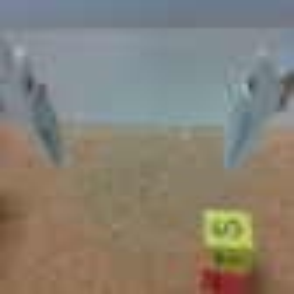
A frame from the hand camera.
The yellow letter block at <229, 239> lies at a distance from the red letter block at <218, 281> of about 48 mm.
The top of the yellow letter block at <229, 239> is 70 mm above the table.
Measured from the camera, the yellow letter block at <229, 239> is 283 mm away.
